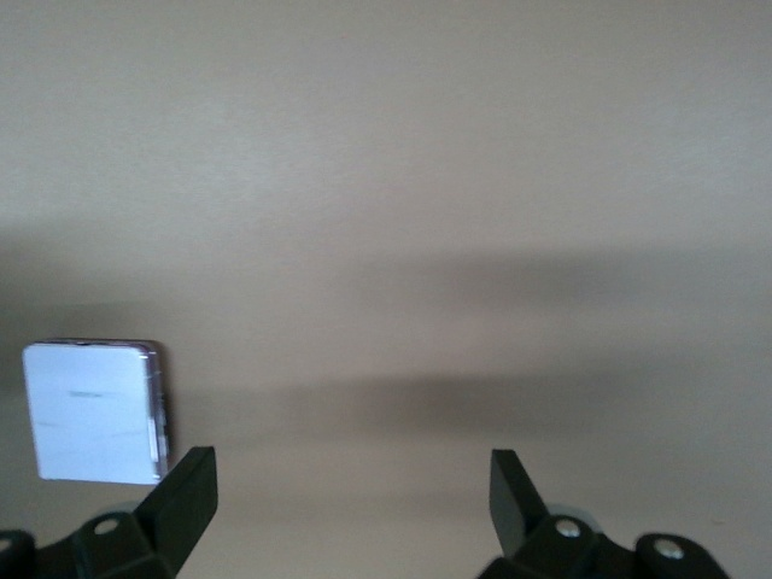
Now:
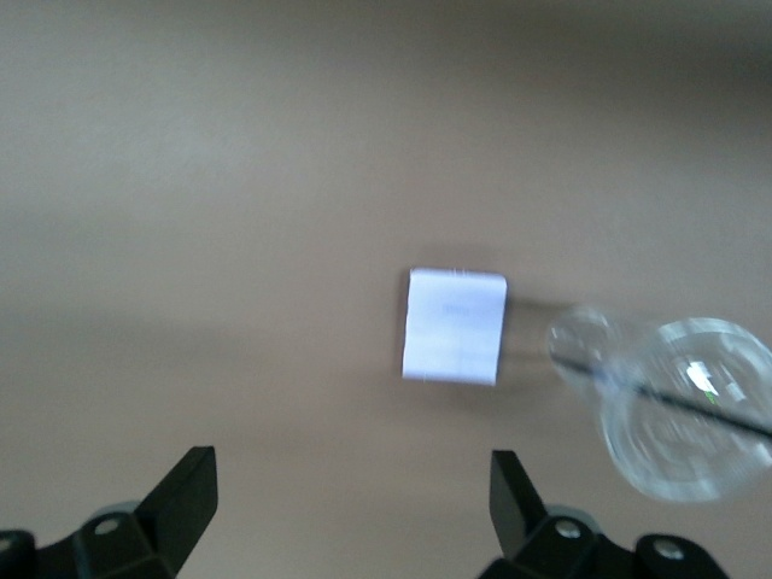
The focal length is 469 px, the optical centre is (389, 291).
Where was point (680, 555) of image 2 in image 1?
on the gripper
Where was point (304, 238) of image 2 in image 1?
[663, 171]
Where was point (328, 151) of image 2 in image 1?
[687, 35]
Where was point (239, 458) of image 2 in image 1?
[597, 496]
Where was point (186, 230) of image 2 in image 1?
[494, 193]
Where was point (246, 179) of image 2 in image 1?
[571, 102]
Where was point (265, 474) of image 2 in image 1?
[636, 512]
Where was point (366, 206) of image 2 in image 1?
[750, 106]
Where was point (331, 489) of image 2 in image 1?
[731, 519]
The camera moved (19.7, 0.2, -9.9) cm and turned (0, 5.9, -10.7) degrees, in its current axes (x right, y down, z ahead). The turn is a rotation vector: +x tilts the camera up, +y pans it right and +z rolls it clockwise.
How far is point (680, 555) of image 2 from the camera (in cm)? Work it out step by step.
Match in image 1: it moves with the camera, so can't triangulate
Estimated depth ≈ 9.3 cm
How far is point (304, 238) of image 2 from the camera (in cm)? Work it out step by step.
Match in image 1: (663, 171)
Lens distortion: small
With the camera's turn undone = (663, 171) rotated by (0, -5.9, 10.7) degrees = (618, 223)
Disparity in x = 618 - 304 = 314 px
Pixels from centre = 618 - 389 = 229 px
Depth = (focal length * move right - pixels from centre * move ahead) / disparity = (469 * 19.7 - 229 * (-9.9)) / 314 = (9239.3 - (-2267.1)) / 314 = 11506.4 / 314 = 36.6 cm
